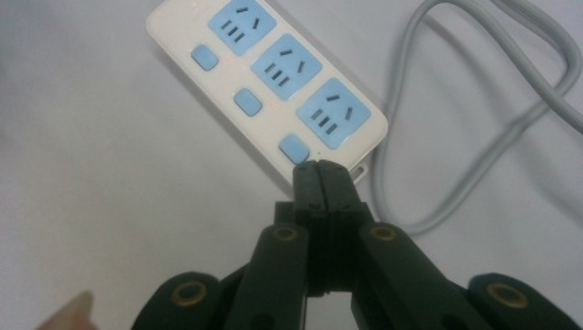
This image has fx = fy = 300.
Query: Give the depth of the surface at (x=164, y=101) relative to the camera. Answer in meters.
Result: From the viewpoint of this photo, the surface at (x=164, y=101) is 0.220 meters away.
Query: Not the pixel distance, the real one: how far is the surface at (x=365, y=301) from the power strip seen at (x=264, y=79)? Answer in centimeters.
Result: The distance of the surface at (x=365, y=301) from the power strip seen at (x=264, y=79) is about 15.0 centimeters.
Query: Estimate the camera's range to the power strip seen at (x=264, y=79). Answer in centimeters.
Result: Seen from the camera, the power strip seen at (x=264, y=79) lies at a depth of 18.8 centimeters.
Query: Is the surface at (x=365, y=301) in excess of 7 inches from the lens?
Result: No
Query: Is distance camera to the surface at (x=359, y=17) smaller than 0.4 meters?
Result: Yes
